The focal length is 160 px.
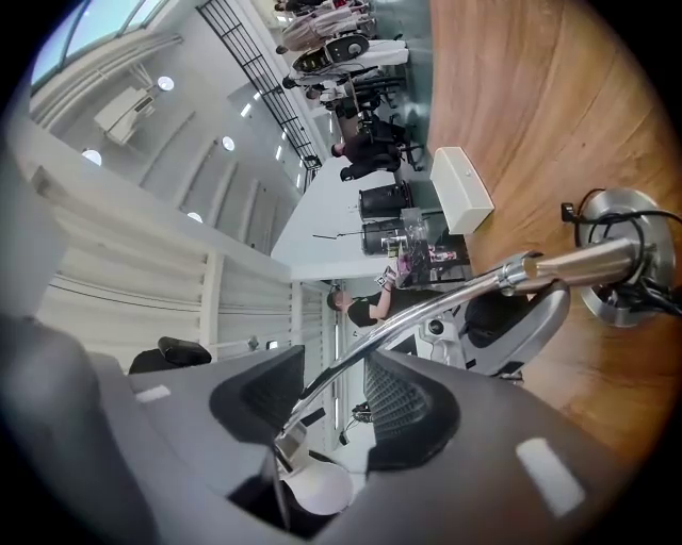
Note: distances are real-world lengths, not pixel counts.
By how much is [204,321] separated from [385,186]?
3471 mm

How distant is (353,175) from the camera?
1941mm

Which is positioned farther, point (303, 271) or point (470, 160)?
point (303, 271)

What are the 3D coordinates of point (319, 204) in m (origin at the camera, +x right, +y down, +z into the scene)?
(-0.453, -1.496, 3.575)

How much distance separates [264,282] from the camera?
7.894ft

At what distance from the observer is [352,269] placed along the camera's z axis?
2541 millimetres

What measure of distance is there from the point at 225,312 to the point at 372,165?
2529 mm

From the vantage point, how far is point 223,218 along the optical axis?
451.6cm

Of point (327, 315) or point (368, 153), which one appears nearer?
point (368, 153)

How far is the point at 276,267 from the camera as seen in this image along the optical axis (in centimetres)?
238.0

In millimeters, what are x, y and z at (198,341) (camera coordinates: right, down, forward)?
(-1423, 735, 1248)

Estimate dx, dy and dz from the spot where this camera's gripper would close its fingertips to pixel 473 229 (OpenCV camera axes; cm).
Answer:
(39.1, -16.6, 26.6)

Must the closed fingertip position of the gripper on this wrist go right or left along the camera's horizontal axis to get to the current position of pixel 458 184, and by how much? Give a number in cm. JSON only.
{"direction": "right", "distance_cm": 31.2}

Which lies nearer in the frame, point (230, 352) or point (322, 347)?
point (230, 352)

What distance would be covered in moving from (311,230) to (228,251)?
6.802 ft

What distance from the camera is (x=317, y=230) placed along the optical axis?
3.352 m

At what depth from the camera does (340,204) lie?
3380 millimetres

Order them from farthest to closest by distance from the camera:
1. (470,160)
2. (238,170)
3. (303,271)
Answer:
(238,170) > (303,271) > (470,160)

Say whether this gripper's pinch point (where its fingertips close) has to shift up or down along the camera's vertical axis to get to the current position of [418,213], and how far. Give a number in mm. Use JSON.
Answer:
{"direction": "up", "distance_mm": 472}

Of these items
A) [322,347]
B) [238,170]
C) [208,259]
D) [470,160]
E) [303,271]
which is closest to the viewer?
[470,160]

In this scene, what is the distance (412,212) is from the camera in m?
1.112

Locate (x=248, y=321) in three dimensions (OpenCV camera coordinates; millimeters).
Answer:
(-1230, 726, 1982)

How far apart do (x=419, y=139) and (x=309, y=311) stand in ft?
12.647

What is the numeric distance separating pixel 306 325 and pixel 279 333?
3.204 ft

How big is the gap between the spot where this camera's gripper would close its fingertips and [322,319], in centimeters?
456.3

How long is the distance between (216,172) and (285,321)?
215.05 inches

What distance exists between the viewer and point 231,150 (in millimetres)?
3793
